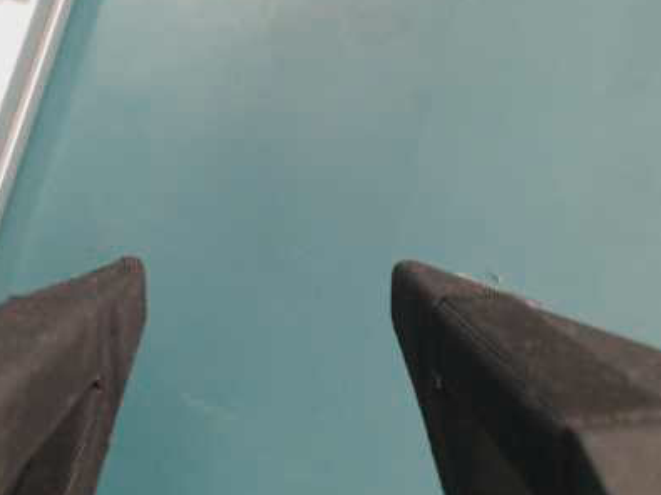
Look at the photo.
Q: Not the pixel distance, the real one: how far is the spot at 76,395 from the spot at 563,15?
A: about 205 millimeters
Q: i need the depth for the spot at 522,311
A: about 133 millimeters
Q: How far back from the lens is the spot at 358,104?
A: about 271 millimeters
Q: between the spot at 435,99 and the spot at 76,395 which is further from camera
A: the spot at 435,99
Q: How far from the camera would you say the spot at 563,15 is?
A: about 289 millimeters
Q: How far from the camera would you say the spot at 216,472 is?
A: about 231 millimeters
